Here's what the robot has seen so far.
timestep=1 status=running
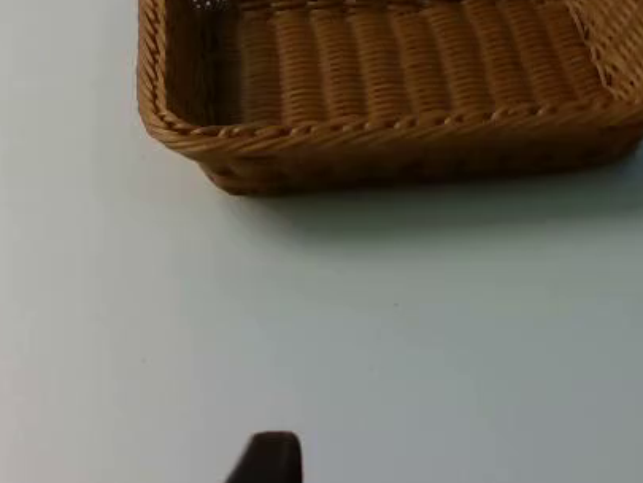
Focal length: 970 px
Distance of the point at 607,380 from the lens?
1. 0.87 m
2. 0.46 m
2.

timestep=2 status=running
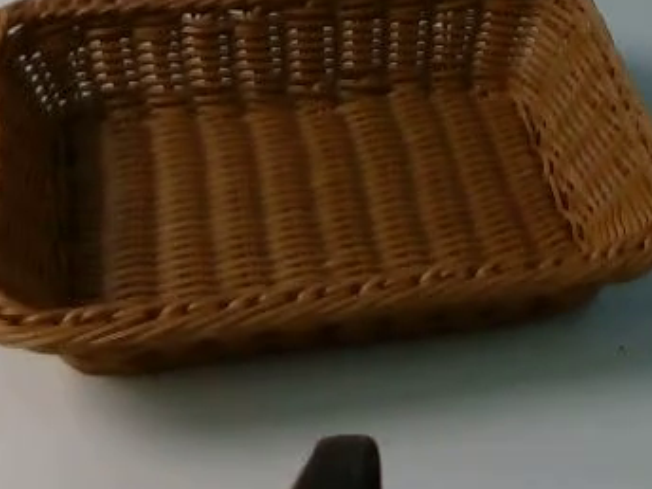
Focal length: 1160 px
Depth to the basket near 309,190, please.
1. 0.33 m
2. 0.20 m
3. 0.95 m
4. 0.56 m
4.

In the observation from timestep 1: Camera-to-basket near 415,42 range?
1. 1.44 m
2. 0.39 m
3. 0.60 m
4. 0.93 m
3.

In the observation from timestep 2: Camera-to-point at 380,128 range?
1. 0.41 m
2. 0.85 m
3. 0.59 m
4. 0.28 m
3.

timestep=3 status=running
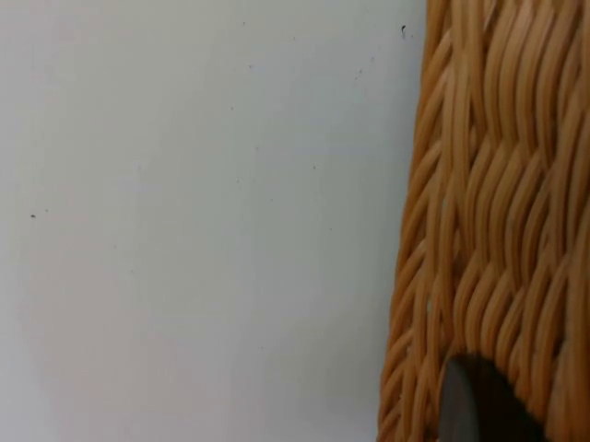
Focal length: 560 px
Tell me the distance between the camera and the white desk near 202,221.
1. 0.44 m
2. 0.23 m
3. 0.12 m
2.

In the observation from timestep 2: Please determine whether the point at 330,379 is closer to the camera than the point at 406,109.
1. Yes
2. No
1.

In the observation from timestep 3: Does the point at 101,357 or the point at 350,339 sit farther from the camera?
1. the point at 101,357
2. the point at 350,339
2.

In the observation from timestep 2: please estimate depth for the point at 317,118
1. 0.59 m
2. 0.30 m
1.

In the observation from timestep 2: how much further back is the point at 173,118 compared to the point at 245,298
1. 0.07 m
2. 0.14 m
2.

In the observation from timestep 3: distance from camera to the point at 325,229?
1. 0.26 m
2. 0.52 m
1.

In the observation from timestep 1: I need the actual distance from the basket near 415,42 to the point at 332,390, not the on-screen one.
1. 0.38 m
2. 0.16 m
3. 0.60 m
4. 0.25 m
4.

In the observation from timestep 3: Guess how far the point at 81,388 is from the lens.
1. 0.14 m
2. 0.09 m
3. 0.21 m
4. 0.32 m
3.

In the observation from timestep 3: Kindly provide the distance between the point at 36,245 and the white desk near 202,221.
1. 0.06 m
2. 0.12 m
1.

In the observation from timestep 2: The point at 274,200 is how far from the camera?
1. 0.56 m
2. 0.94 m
1.

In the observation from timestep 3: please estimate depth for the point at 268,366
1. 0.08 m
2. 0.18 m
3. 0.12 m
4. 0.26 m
4.

